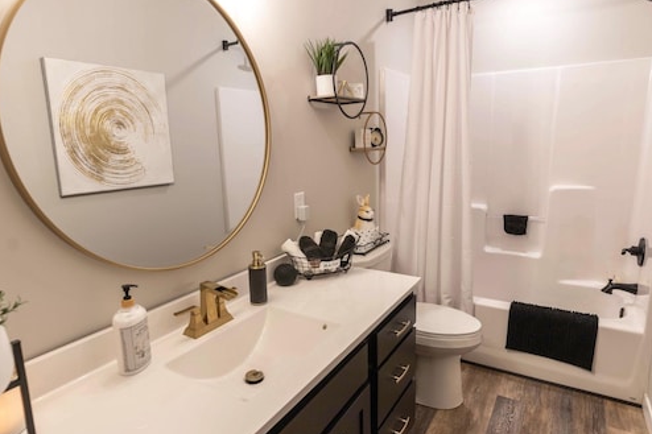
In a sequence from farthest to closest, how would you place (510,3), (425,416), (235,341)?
1. (510,3)
2. (425,416)
3. (235,341)

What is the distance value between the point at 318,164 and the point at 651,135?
2.11 meters

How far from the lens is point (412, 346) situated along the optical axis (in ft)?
5.79

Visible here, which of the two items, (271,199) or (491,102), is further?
(491,102)

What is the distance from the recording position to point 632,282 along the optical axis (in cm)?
264

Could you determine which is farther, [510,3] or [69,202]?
[510,3]

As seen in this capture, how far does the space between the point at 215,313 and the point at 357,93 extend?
1.26m

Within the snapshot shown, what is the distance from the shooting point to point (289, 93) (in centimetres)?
174

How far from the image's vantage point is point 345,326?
1.32 metres

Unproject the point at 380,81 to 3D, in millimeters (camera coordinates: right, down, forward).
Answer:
(326, -806, 2420)

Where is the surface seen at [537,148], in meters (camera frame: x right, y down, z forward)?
(1.48, -0.48, 2.85)

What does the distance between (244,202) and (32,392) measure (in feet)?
2.72

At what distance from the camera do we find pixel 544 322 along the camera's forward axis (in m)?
2.34

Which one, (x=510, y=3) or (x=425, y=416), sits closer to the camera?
(x=425, y=416)

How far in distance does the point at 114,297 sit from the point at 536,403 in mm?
2182

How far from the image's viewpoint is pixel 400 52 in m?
2.65

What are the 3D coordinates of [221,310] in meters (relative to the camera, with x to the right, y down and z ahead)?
(-0.34, 0.31, 1.35)

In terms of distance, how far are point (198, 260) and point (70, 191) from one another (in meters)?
0.45

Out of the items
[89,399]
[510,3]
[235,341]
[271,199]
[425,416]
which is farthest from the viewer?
[510,3]

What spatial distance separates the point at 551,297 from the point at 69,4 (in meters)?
3.10

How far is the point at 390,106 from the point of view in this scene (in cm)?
253

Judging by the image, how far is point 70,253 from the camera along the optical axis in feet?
3.44

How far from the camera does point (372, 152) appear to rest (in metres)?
2.44
